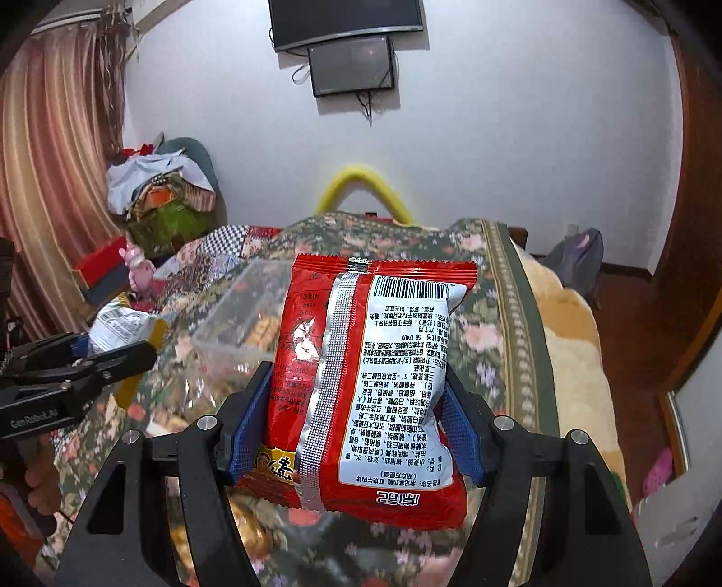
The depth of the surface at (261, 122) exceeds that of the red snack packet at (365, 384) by 117 centimetres.
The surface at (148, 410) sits 27 centimetres from the camera.
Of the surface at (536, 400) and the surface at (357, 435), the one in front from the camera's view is the surface at (357, 435).
